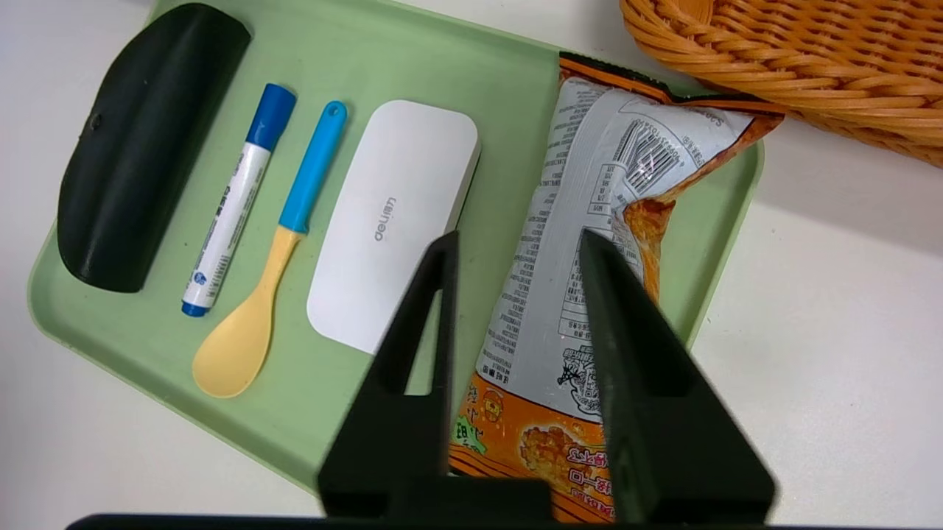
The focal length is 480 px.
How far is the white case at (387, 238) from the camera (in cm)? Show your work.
Actual span ≈ 12.9 cm
Edge pixels: (349, 345), (434, 108)
Span in the image = √((434 − 349)² + (345 − 108)²) = 252 px
Distance = focal length × actual span ÷ span in the image = 480 × 12.9 ÷ 252 = 24.6 cm
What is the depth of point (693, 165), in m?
0.19
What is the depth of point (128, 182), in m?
0.28
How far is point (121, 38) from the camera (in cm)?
33.7
